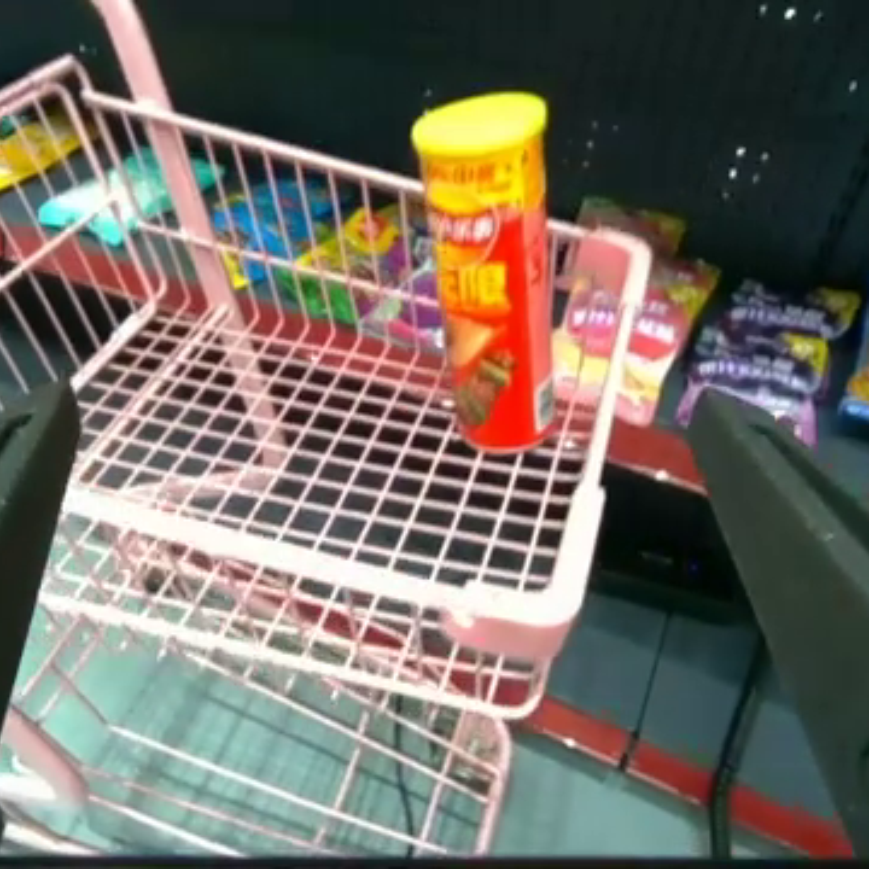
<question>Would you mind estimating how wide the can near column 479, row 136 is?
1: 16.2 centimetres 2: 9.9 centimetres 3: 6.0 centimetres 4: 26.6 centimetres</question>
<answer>3</answer>
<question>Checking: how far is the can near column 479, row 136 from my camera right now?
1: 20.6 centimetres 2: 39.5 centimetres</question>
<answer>2</answer>
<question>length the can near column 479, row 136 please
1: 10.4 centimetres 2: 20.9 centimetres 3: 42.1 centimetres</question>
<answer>2</answer>
